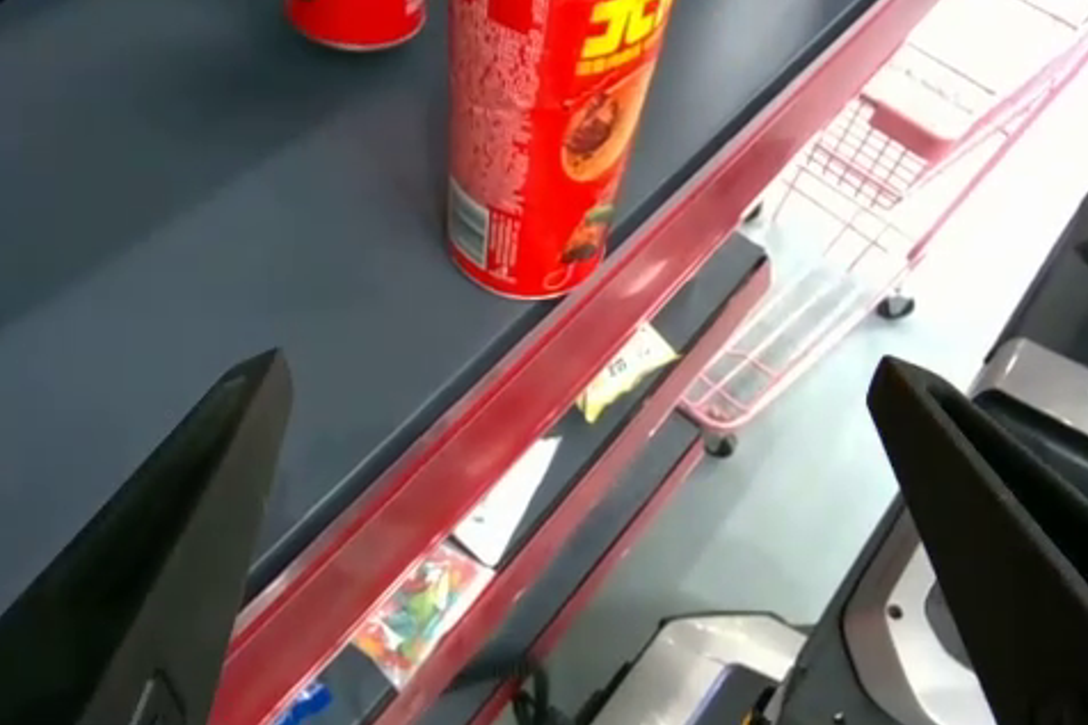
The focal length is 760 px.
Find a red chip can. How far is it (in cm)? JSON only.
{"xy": [554, 46], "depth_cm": 21.0}
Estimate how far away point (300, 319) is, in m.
0.285
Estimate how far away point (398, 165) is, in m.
0.328
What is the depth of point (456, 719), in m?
0.972
